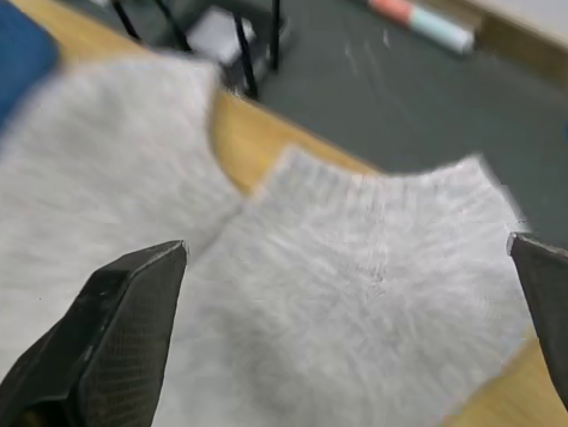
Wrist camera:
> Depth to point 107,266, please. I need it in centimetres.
8
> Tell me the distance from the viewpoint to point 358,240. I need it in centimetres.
16
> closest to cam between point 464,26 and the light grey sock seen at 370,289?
light grey sock seen at 370,289
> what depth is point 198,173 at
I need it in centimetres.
18
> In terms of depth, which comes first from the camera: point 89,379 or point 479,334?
point 89,379
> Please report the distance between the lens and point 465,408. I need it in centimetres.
14
